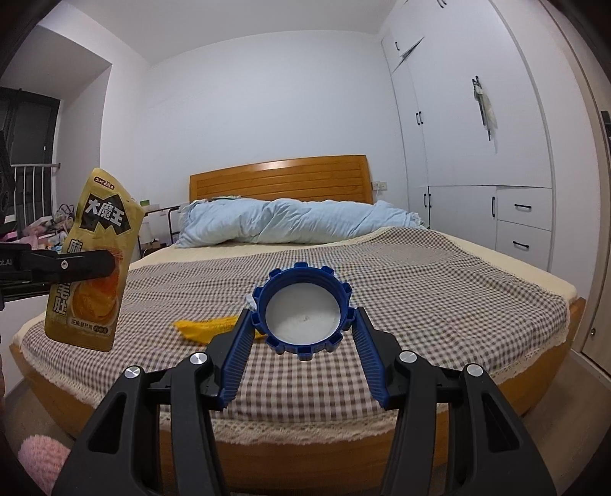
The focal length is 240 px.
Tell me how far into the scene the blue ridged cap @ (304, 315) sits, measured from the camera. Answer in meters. The blue ridged cap @ (304, 315) sits about 0.121 m away.
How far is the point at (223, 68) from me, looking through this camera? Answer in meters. Maybe 1.874 m.
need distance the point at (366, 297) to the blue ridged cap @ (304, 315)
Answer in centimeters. They're about 41.6 cm apart.
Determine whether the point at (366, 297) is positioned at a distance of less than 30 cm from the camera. No
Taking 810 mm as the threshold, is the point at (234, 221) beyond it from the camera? Yes
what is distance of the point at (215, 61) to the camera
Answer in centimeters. 184.5 cm.
